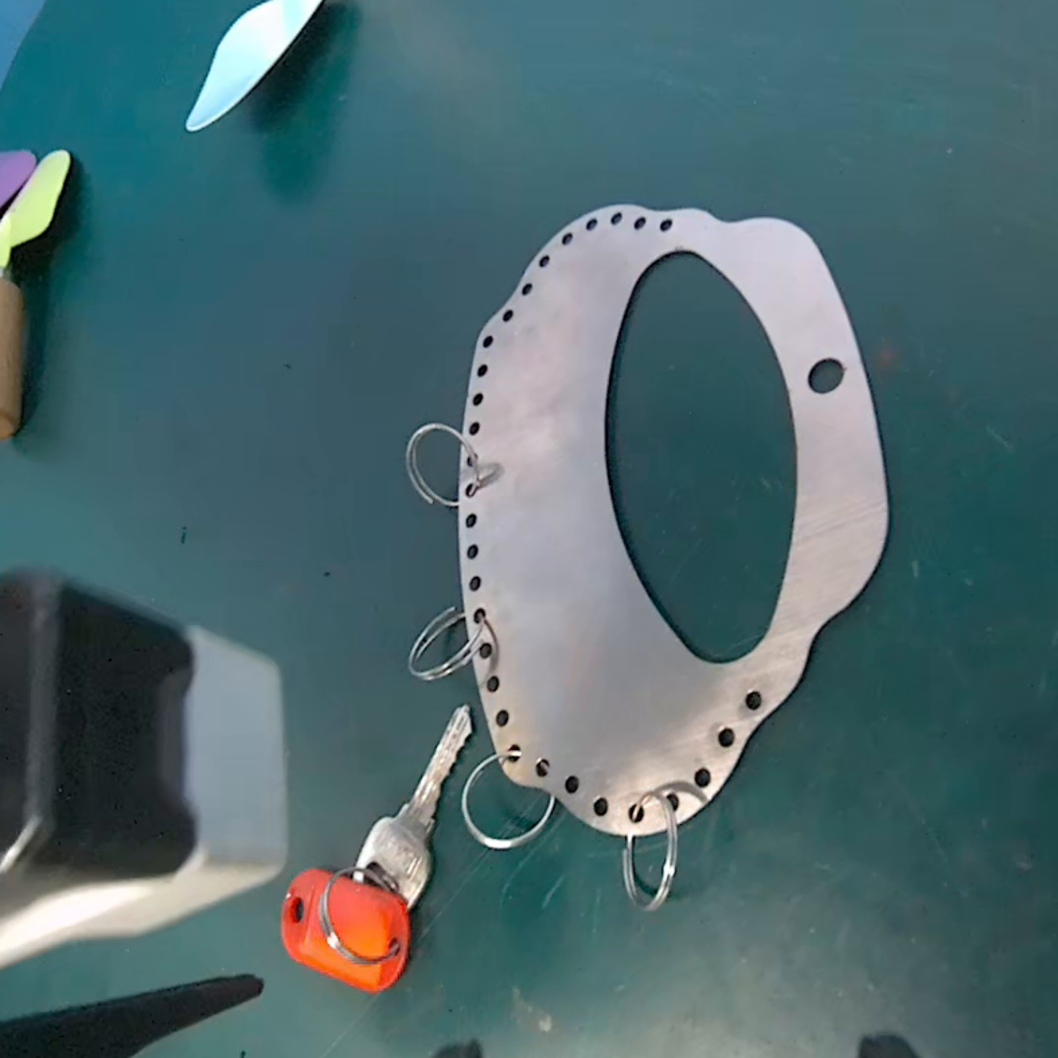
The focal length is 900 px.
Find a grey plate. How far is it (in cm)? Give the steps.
Pixel: (611, 717)
Opposite edges: (672, 210), (672, 784)
Apparent size = 784 - 210 = 574 px
Actual size ~ 15.0 cm
Distance from the camera = focal length * actual size / apparent size = 900 * 15.0 / 574 = 23.5 cm
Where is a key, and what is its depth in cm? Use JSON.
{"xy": [395, 857], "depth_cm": 23.4}
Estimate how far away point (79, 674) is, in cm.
9.9
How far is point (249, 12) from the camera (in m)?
0.444
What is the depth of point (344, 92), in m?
0.372
